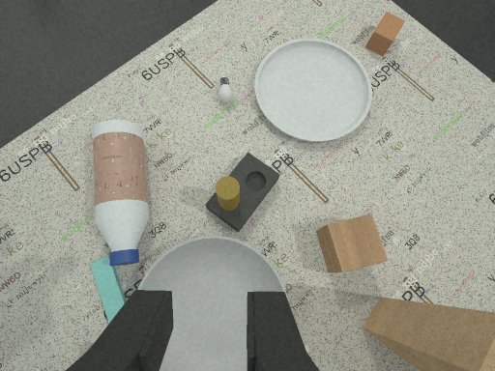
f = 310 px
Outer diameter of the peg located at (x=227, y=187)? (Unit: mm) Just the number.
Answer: 24
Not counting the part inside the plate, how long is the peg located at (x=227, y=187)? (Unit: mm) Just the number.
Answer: 54
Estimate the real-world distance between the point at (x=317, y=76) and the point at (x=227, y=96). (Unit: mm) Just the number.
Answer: 133
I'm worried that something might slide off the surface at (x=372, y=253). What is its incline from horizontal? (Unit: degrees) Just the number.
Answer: 0
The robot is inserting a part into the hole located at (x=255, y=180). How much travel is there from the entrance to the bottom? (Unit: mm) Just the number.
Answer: 8
